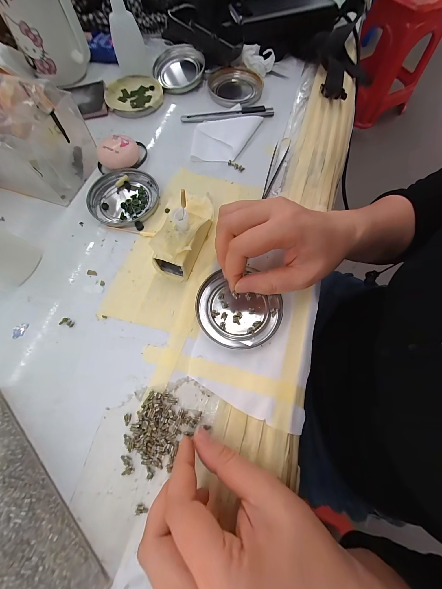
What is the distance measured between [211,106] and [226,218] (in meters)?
0.246

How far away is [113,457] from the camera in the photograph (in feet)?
0.596

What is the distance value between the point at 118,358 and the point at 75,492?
10.0cm

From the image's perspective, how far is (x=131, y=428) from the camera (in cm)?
18.7

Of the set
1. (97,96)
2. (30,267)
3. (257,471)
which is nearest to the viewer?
(257,471)

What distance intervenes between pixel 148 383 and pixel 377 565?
0.732 feet

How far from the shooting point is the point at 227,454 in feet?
0.522

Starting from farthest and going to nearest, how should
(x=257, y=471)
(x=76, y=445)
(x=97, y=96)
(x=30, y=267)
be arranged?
(x=97, y=96) > (x=30, y=267) > (x=76, y=445) > (x=257, y=471)

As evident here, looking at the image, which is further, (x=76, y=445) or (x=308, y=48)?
(x=308, y=48)

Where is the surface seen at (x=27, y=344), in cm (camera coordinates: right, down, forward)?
(-17.8, 4.6, 21.3)

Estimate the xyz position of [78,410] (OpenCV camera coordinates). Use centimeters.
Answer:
(-11.9, 9.7, 19.3)

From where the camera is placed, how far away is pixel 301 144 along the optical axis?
0.295 m

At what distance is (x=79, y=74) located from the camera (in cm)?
34.1

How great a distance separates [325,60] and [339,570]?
1.737ft

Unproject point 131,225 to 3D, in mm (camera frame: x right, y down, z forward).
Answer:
(-98, -76, 255)

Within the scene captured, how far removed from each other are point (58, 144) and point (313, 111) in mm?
321

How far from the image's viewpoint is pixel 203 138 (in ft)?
0.995

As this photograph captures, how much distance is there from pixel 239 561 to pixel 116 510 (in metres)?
0.109

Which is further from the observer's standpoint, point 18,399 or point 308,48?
point 308,48

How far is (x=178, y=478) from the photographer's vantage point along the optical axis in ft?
0.446

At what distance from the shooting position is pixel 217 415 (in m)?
0.191

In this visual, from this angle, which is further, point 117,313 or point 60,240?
point 60,240

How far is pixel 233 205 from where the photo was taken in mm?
197
